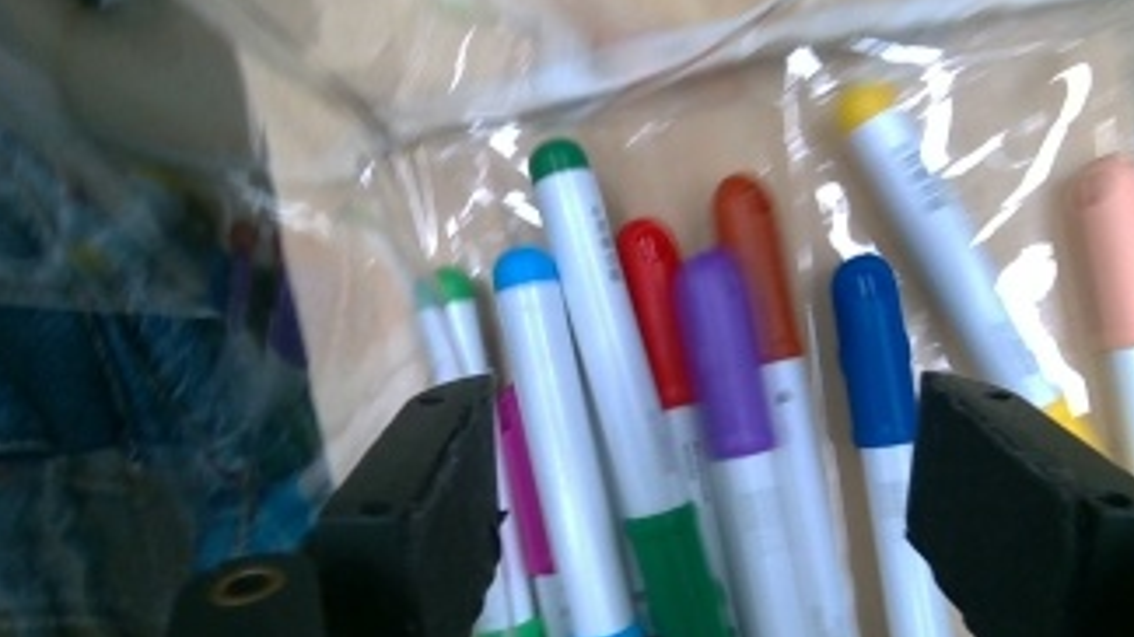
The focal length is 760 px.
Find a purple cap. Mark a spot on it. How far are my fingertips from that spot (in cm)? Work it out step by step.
Where the fingertips would meet: pixel (699, 418), depth ≈ 11.2 cm
Purple cap: pixel (715, 316), depth ≈ 17.4 cm
Forward = object depth - fingertip depth = 17.4 - 11.2 = 6.2 cm
Right of the fingertips ≈ 0.9 cm
Down from the fingertips ≈ -2.0 cm
Straight-line distance = sqrt(forward^2 + right^2 + down^2) = sqrt(6.2^2 + 0.9^2 + (-2.0)^2) = 6.6 cm
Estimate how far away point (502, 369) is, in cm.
19.2
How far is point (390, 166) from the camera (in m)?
0.199
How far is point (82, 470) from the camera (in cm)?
20.6
